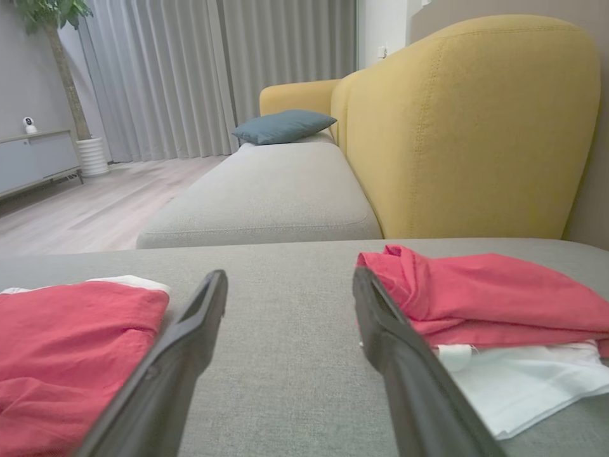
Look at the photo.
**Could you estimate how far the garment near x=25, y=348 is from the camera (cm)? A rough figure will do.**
21

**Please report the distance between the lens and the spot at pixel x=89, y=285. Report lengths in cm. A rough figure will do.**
27

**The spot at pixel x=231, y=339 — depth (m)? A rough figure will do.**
0.27

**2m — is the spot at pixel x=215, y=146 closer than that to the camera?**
no

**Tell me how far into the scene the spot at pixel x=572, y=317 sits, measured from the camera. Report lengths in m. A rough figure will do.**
0.24

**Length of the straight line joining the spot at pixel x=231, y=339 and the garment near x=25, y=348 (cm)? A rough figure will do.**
15

